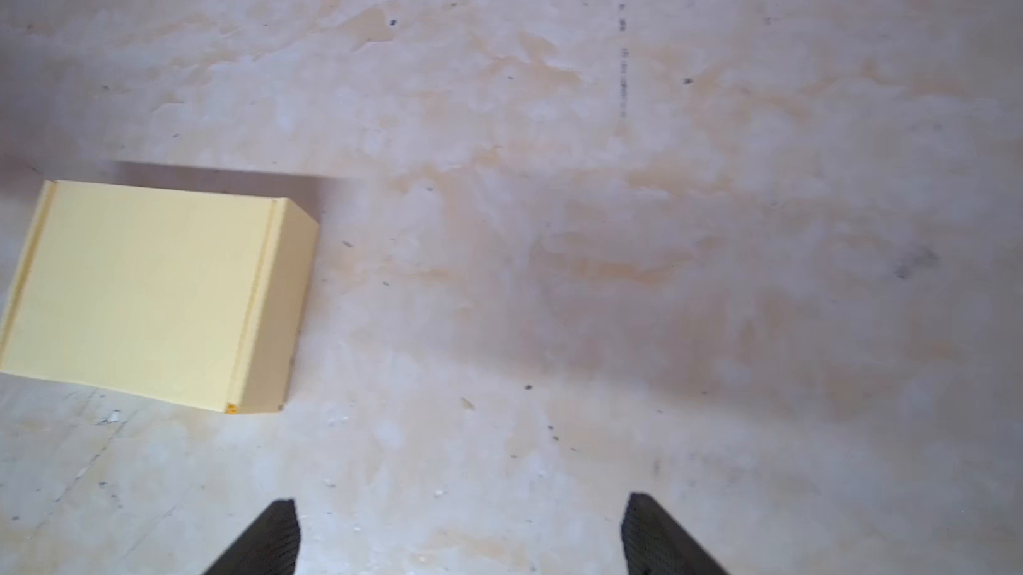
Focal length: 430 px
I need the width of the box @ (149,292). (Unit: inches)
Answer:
4.0 in
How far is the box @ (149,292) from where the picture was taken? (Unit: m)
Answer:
0.219 m
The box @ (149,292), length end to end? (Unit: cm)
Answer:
15.8 cm
